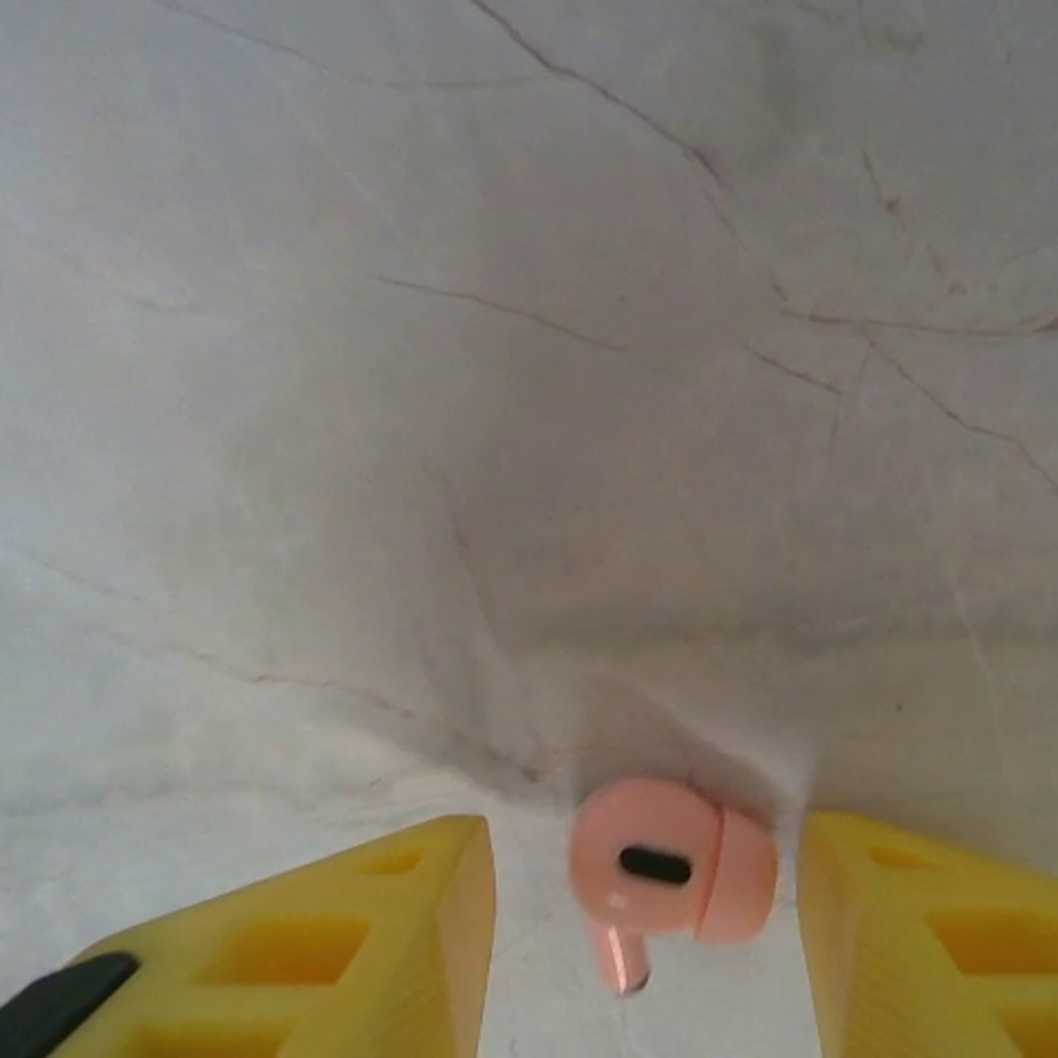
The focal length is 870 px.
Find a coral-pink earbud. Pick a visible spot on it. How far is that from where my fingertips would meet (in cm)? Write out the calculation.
Where the fingertips would meet: pixel (642, 858), depth ≈ 9.3 cm
Coral-pink earbud: pixel (666, 860), depth ≈ 8.6 cm
Ahead = object depth - fingertip depth = 8.6 - 9.3 = -0.7 cm
Right of the fingertips ≈ 0.2 cm
Down from the fingertips ≈ -0.2 cm
Straight-line distance = √(ahead² + right² + down²) = √((-0.7)² + 0.2² + (-0.2)²) = 0.8 cm
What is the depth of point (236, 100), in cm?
7.3
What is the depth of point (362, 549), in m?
0.091
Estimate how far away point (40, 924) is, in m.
0.146
